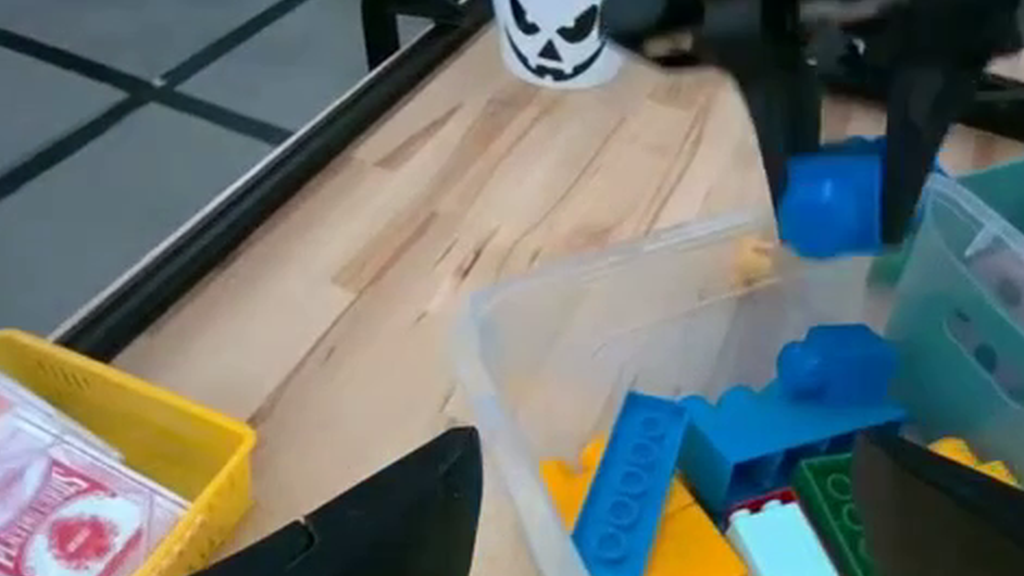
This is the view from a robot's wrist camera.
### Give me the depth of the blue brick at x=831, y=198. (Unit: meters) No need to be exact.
0.23 m

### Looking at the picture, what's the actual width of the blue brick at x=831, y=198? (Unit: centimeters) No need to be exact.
3 cm

